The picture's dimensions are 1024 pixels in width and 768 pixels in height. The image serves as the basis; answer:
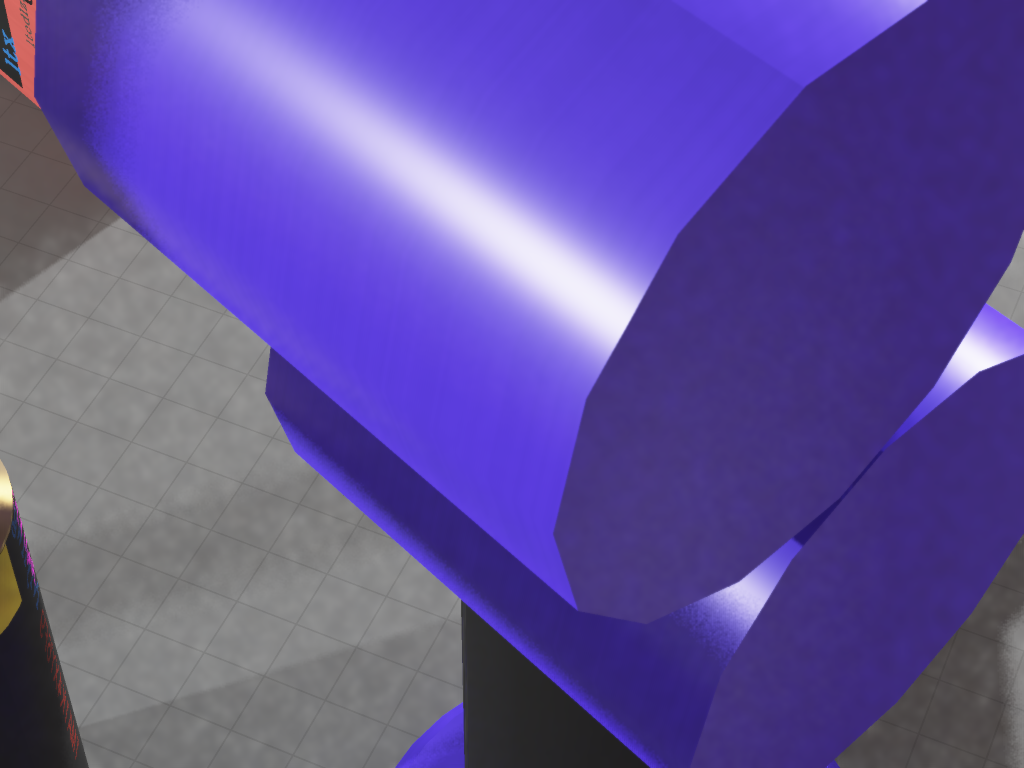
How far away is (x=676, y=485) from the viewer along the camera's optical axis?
0.252 metres

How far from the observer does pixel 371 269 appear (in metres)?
0.242

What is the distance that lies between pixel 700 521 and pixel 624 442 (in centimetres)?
3.1

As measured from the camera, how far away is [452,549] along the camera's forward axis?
0.335 meters

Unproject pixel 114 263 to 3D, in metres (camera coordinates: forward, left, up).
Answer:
(0.636, 0.115, 0.035)

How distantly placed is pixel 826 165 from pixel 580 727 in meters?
0.160

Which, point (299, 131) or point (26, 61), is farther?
point (26, 61)

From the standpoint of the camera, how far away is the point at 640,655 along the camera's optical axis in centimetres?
31.1

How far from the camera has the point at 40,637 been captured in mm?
442

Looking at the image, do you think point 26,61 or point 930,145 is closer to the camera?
point 930,145

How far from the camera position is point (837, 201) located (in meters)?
0.239

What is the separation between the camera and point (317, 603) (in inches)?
22.04

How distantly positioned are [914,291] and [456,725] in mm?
251

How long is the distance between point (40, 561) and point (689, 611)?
0.303 m

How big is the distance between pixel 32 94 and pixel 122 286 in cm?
8.4

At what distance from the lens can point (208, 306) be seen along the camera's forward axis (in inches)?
24.63

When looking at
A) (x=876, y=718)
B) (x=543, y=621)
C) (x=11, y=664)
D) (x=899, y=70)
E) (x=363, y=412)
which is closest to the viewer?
(x=899, y=70)

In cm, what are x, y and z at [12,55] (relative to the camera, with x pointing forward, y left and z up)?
(67.1, 15.2, 10.0)

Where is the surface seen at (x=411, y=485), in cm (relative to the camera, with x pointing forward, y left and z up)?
(33.7, 1.5, -1.5)

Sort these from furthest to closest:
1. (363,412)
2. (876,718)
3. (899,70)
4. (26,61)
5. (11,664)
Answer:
(26,61) → (11,664) → (876,718) → (363,412) → (899,70)

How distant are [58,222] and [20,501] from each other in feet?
0.337

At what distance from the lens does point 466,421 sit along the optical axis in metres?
0.240
